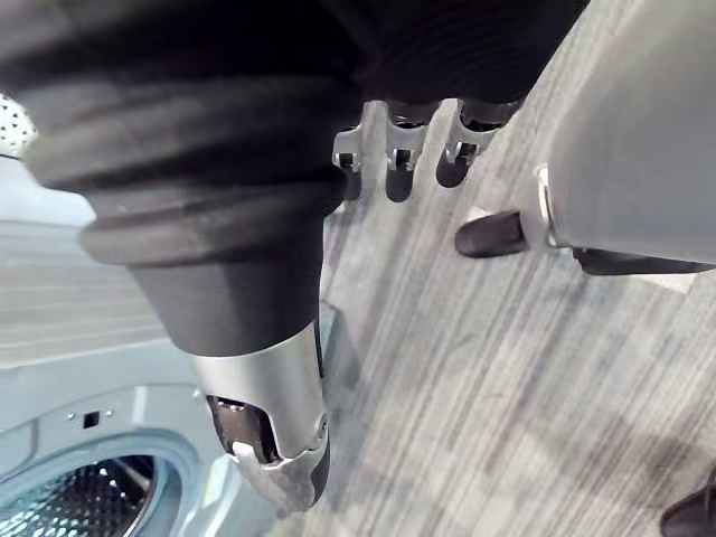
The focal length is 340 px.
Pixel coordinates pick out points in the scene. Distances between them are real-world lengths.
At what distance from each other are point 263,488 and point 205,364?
5.1cm

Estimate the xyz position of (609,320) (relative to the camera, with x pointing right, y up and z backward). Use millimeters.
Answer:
(373, -59, -484)

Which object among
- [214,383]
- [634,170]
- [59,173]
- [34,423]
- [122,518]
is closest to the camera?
[59,173]

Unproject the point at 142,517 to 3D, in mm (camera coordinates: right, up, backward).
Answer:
(-305, -354, -502)

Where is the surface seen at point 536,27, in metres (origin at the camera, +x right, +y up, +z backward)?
(0.041, 0.055, -0.074)

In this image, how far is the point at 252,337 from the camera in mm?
66

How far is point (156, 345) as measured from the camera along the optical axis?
0.375 meters

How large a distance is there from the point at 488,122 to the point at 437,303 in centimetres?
48.6

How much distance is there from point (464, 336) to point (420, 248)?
0.171 m

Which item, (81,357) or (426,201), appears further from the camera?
(426,201)

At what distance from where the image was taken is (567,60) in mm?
500

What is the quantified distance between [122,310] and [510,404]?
1.853 feet

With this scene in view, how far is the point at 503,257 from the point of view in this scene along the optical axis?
54.8cm

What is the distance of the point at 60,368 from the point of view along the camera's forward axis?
1.012 feet

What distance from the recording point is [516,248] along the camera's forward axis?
20.74 inches

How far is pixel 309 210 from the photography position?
6.2 cm

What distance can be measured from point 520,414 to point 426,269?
0.278m

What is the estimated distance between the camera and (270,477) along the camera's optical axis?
9.0 cm

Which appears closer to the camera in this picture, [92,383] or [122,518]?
[92,383]

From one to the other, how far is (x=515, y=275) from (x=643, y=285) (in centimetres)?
16.0

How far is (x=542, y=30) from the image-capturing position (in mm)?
75

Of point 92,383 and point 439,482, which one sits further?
point 439,482

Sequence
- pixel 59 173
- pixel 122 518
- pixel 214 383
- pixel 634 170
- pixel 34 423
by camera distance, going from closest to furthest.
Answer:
pixel 59 173
pixel 214 383
pixel 634 170
pixel 34 423
pixel 122 518
